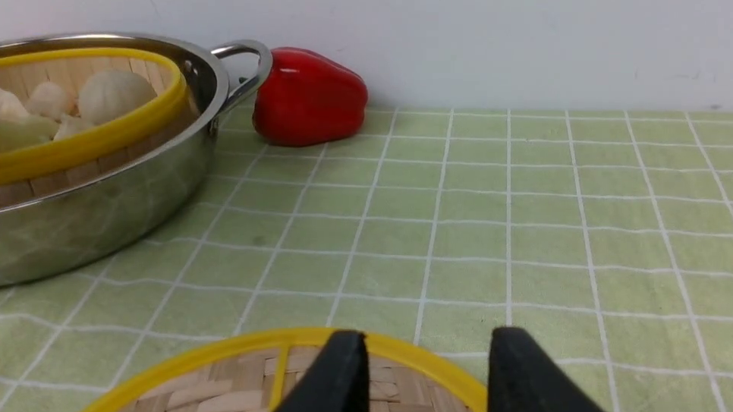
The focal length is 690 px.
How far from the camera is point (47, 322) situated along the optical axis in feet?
1.253

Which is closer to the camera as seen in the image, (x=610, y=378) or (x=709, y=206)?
(x=610, y=378)

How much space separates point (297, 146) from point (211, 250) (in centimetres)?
14.4

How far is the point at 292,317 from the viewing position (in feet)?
1.216

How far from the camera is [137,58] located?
507mm

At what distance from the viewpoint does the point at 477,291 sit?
0.376m

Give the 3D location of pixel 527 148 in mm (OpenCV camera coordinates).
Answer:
(121, -43, 512)

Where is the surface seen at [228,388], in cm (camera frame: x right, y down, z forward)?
(-6.3, 8.3, 31.9)

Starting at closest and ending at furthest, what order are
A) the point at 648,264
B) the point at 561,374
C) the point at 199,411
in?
the point at 561,374 → the point at 199,411 → the point at 648,264

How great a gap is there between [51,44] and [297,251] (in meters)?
0.274

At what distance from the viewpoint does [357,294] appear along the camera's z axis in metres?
0.384

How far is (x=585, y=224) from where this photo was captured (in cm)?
42.1

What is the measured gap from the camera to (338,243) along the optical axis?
0.429 meters

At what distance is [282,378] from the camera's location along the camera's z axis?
0.318 metres

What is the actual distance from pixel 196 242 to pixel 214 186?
2.84 inches

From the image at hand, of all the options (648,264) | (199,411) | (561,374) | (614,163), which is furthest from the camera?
(614,163)

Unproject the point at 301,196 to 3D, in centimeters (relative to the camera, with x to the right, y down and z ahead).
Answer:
(-4.5, -0.7, 48.2)

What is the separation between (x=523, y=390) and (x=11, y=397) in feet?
1.038

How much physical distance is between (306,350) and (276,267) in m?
0.087

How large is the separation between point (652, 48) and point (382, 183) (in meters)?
0.238

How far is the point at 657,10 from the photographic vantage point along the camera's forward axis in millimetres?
505

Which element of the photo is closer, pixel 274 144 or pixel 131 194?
pixel 131 194

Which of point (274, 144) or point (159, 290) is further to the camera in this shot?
point (274, 144)
